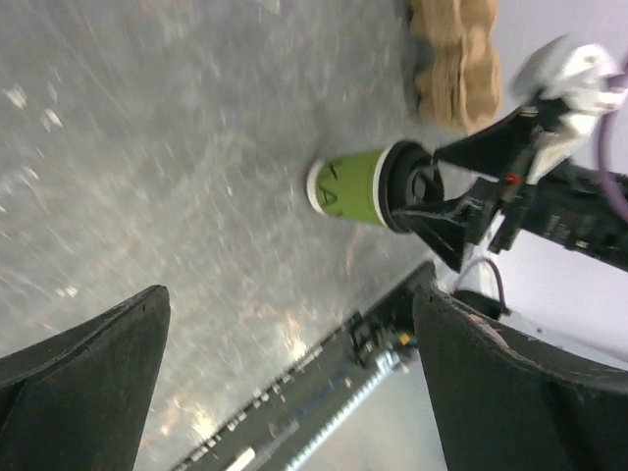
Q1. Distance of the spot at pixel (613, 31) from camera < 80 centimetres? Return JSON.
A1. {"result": true}

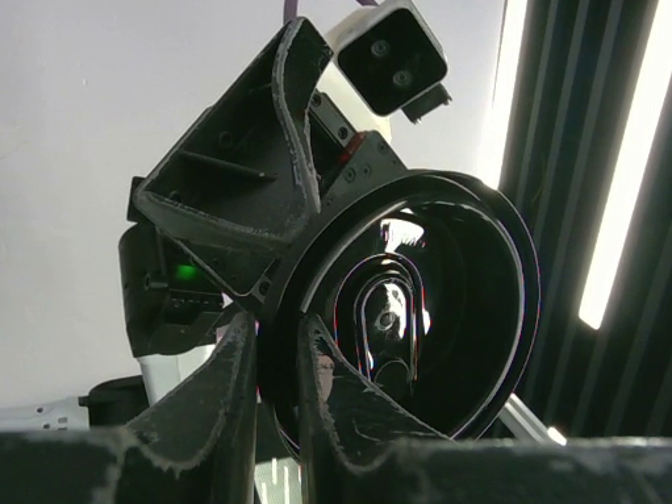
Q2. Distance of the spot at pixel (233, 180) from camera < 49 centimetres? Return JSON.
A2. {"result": true}

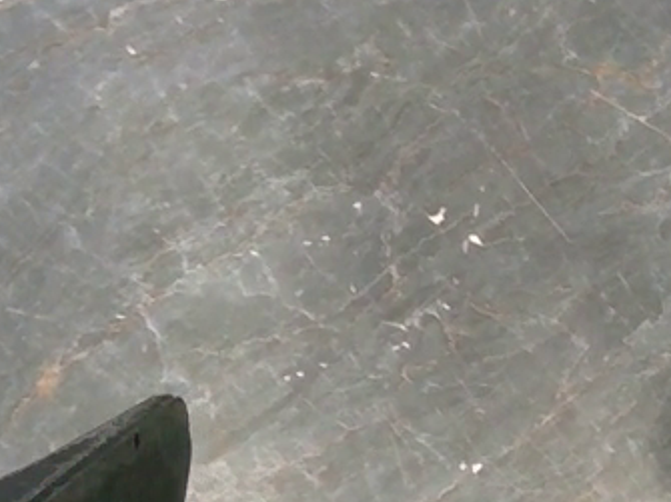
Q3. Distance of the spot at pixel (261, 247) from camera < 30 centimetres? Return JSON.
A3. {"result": false}

